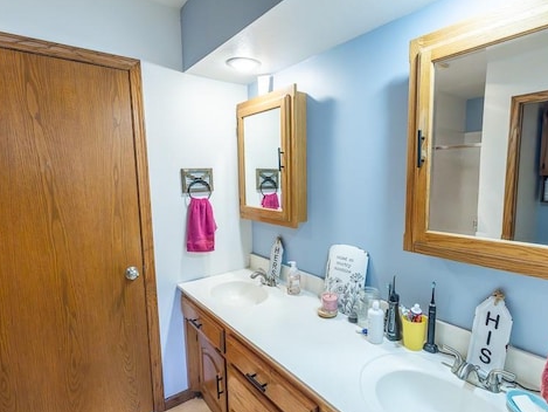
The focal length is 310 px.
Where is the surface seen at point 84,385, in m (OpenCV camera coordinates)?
(-1.00, 0.96, 1.71)

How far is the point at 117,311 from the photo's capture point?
5.84 feet

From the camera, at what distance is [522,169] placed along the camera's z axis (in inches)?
34.2

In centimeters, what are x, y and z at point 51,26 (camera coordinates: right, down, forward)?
(-101, -82, 157)

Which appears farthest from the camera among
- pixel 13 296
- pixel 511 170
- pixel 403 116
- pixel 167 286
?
pixel 167 286

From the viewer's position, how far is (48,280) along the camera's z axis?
5.24 ft

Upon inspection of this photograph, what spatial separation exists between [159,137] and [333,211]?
1082 millimetres

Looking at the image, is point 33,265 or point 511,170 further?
point 33,265

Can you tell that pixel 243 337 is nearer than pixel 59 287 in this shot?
Yes

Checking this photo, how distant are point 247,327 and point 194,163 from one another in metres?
1.07

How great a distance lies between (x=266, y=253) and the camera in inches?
83.9

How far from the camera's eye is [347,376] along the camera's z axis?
3.26 ft

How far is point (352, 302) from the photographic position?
1.41m

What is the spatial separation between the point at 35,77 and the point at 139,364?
1.57 metres

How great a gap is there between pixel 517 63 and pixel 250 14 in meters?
0.97

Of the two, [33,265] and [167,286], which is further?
[167,286]

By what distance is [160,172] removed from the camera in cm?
188

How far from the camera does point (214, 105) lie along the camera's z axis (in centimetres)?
203

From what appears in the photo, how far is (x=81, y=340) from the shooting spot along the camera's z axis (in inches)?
66.1

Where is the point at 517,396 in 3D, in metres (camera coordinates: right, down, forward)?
(0.72, 0.56, 0.83)

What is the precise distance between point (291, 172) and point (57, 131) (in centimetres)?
113

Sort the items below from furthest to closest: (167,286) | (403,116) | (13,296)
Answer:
(167,286), (13,296), (403,116)

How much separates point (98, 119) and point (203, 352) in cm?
136
